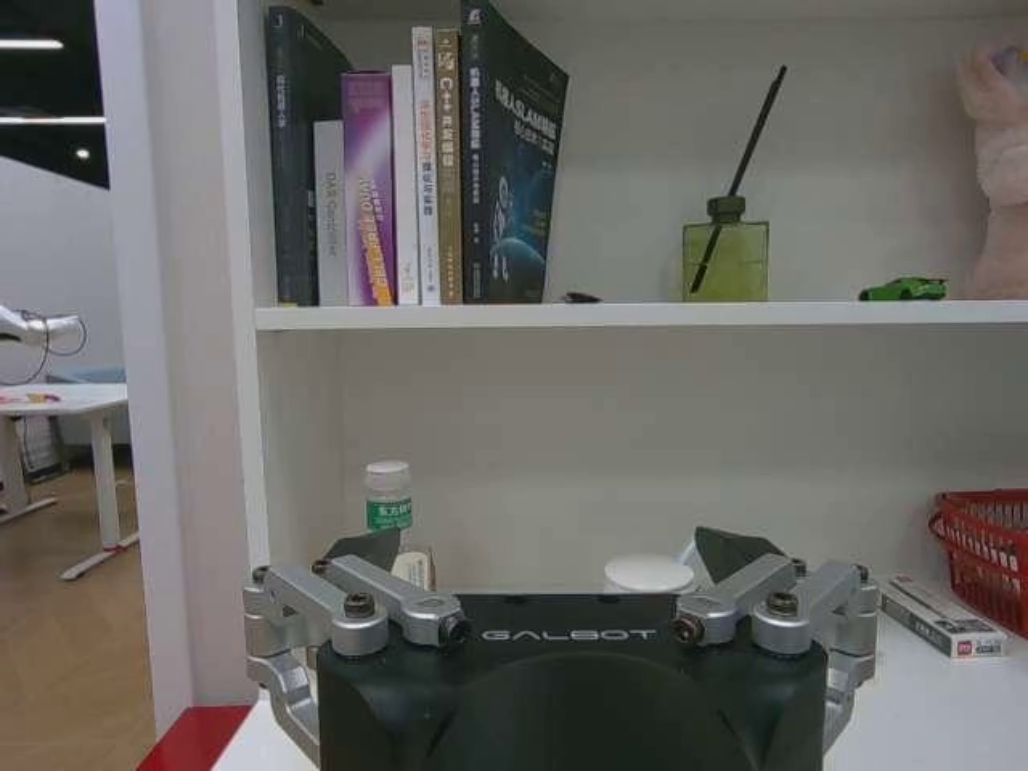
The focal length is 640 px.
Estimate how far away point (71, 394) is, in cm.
307.8
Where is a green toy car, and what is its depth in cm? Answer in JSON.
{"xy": [911, 288], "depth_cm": 55.8}
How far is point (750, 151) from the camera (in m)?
0.677
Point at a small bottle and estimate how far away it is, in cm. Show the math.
Pixel: (730, 273)
Endpoints: (683, 248), (766, 248)
Size in pixels = 766 - 683 = 83 px
Physical size ≈ 8.7 cm
Distance from the camera = focal length * physical size / size in pixels = 640 * 8.7 / 83 = 67.1 cm
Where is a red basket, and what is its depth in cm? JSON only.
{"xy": [980, 529], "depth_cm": 67.4}
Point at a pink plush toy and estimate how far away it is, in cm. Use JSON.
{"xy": [993, 79], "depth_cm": 64.7}
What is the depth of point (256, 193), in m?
0.525
